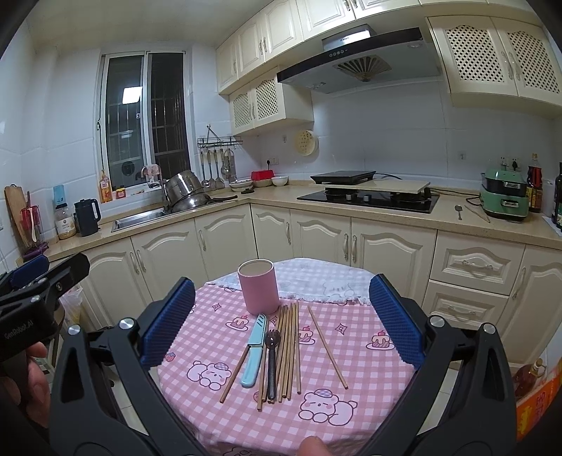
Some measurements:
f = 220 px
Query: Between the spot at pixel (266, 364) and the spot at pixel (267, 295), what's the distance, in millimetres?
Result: 164
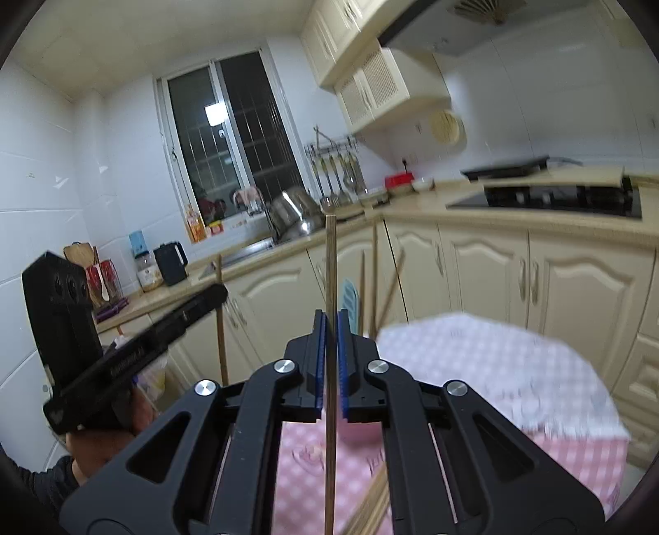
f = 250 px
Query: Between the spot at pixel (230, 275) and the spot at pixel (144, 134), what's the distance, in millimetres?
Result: 1272
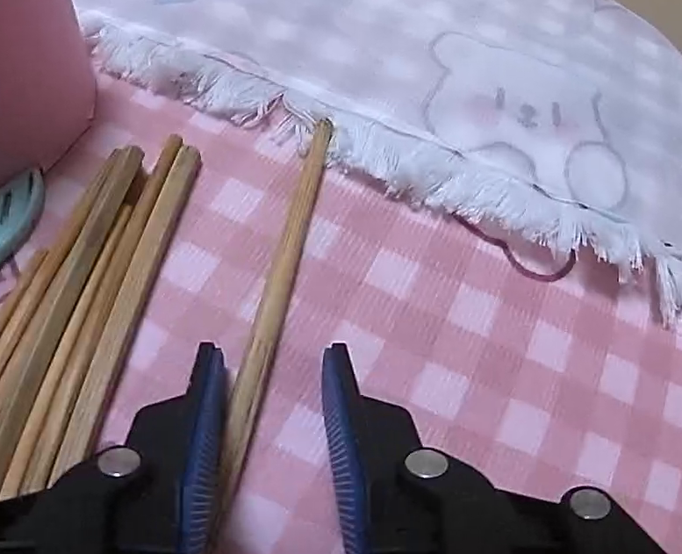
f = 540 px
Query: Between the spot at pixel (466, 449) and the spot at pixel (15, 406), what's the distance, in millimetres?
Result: 112
